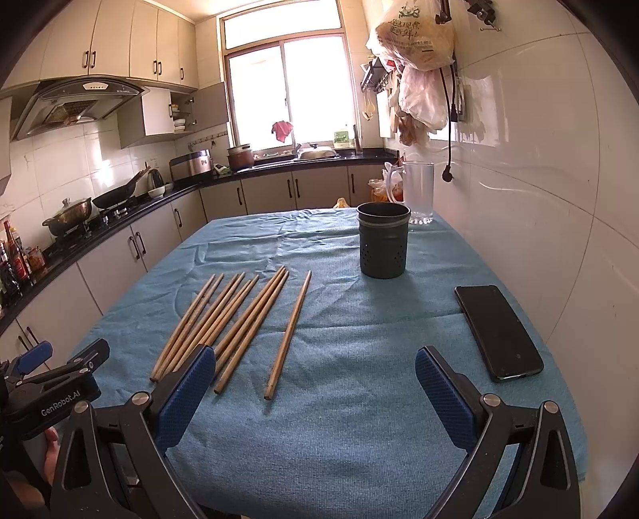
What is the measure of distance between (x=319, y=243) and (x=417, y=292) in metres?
0.235

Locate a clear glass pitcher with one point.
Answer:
[417, 191]

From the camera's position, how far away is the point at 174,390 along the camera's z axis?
0.071 meters

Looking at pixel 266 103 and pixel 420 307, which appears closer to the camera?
pixel 420 307

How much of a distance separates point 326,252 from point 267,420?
327 mm

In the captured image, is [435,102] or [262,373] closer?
[262,373]

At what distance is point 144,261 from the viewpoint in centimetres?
109.0

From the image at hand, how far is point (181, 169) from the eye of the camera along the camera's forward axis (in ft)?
4.950

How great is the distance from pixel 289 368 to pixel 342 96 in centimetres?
219.4

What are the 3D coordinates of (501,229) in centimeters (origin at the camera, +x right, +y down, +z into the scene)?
(44.1, -11.2, 45.0)

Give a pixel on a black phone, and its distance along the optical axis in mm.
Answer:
(497, 331), 222 mm

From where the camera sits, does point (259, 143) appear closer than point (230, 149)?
No

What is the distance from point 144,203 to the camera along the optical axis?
4.007ft

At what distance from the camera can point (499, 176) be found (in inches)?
16.35

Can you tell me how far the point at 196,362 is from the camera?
9.1cm

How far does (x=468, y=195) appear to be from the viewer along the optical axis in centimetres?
59.4

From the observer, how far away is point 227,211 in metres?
1.690

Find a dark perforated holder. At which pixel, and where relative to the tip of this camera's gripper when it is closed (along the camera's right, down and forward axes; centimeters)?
(383, 244), offset (9.6, -8.1, 20.5)

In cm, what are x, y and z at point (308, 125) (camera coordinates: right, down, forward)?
(-5.8, -131.3, 184.5)

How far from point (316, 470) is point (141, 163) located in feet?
7.455
